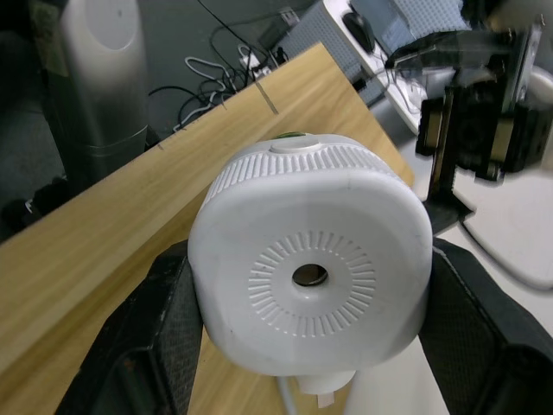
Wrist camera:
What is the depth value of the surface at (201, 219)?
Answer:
roughly 3.0 inches
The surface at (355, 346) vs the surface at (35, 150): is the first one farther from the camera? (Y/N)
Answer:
N
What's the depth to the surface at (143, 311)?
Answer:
roughly 2.6 inches
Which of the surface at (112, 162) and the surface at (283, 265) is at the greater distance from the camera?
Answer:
the surface at (112, 162)
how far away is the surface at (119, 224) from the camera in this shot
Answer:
roughly 9.6 inches
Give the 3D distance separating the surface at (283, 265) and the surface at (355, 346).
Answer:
roughly 1.2 inches
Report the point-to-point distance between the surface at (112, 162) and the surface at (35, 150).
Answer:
roughly 24.6 inches
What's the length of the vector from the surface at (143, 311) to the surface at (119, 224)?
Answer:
roughly 7.9 inches
